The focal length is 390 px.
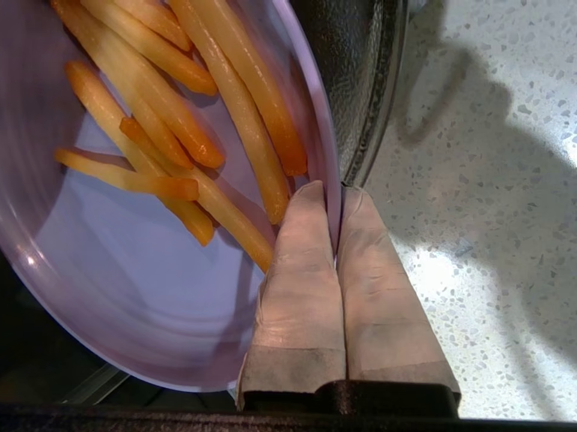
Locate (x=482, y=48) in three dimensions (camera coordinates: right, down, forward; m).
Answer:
(0.075, -0.065, 0.148)

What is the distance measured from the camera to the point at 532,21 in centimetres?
13.8

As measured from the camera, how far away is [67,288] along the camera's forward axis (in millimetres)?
194

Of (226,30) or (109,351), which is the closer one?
(226,30)

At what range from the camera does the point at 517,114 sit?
152 mm

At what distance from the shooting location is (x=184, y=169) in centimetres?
16.3

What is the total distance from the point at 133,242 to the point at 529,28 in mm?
194

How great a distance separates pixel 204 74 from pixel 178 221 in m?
0.071

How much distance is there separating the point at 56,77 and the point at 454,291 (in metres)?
0.218

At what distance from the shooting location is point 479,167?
16.5 cm

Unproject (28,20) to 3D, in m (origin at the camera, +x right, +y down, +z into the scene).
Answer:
(-0.113, -0.085, 0.167)

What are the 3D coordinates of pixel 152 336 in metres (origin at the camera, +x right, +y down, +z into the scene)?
(-0.066, 0.059, 0.188)

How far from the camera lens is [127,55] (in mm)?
153

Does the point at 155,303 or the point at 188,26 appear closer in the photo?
the point at 188,26

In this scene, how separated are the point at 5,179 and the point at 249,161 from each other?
129mm

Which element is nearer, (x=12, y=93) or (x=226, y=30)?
(x=226, y=30)

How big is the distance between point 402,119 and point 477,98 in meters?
0.031

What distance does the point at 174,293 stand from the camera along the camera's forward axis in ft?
0.621

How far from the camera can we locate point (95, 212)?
0.198 m

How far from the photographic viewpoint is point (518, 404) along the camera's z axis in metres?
0.201

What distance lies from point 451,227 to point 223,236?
10.7 cm
